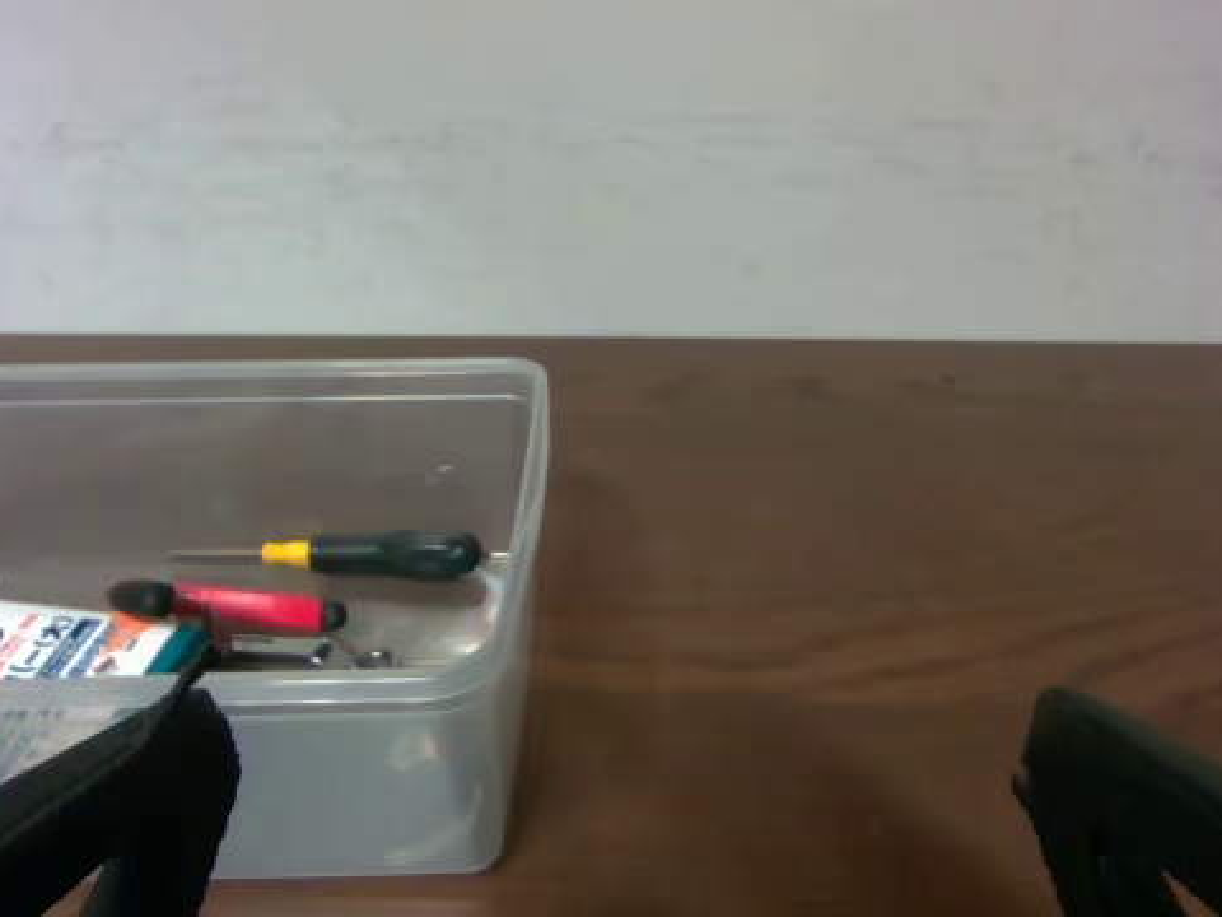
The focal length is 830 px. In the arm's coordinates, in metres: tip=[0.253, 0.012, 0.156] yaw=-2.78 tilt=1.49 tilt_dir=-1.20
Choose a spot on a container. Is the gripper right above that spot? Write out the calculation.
Container: at (14, 480)
Where the gripper would land: below the picture
Offset right in the picture ≈ -0.274 m
Offset up in the picture ≈ 0.242 m
Picture right, in the arm's axes = (cos(yaw), sin(yaw)) = (cos(-2.78), sin(-2.78)) = (-0.935, -0.354)
Picture up, in the arm's axes = (-sin(yaw), cos(yaw)) = (0.354, -0.935)
Move = offset right × picture right + offset up × picture up = -0.274 × (-0.935, -0.354) + 0.242 × (0.354, -0.935) = (0.342, -0.129) m
New position = tip + move = (0.253, 0.012) + (0.342, -0.129) = (0.595, -0.117) m
Distance to move = √(0.342² + (-0.129)²) = 0.366 m
Lined up (within 0.02 m)? 0.366 ≥ 0.02, so no
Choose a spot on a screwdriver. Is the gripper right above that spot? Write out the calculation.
Screwdriver: at (416, 556)
Where the gripper would land: below the picture
Offset right in the picture ≈ -0.099 m
Offset up in the picture ≈ 0.234 m
Picture right, in the arm's axes = (cos(yaw), sin(yaw)) = (cos(-2.78), sin(-2.78)) = (-0.935, -0.354)
Picture up, in the arm's axes = (-sin(yaw), cos(yaw)) = (0.354, -0.935)
Move = offset right × picture right + offset up × picture up = -0.099 × (-0.935, -0.354) + 0.234 × (0.354, -0.935) = (0.175, -0.184) m
New position = tip + move = (0.253, 0.012) + (0.175, -0.184) = (0.428, -0.172) m
Distance to move = √(0.175² + (-0.184)²) = 0.254 m
Lined up (within 0.02 m)? 0.254 ≥ 0.02, so no
